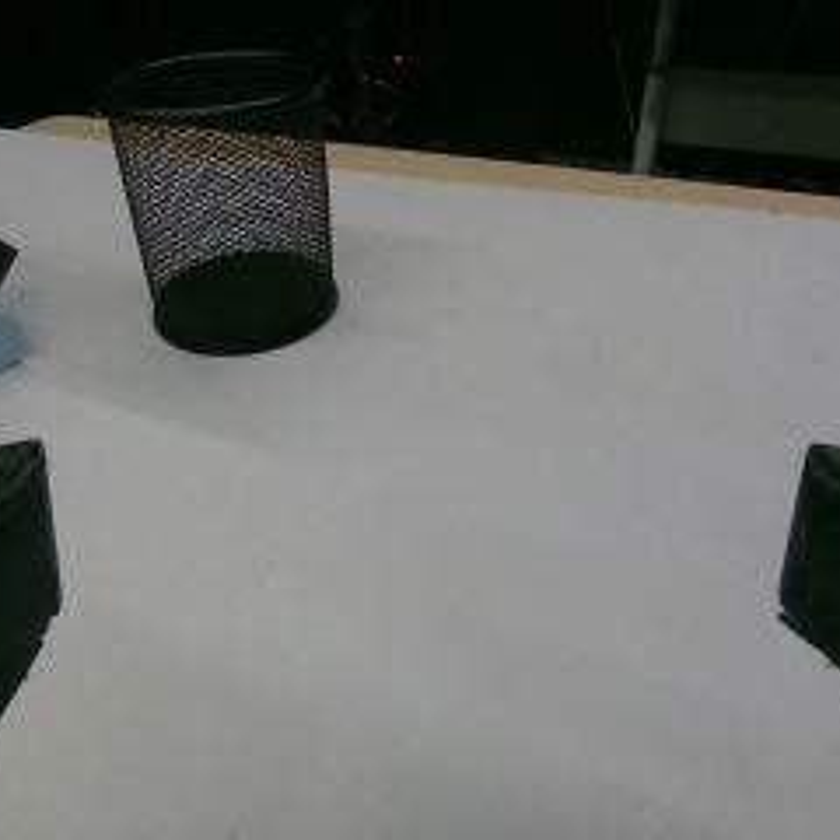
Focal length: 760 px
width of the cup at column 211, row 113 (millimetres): 75
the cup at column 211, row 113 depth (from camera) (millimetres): 253
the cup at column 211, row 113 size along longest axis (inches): 4.9
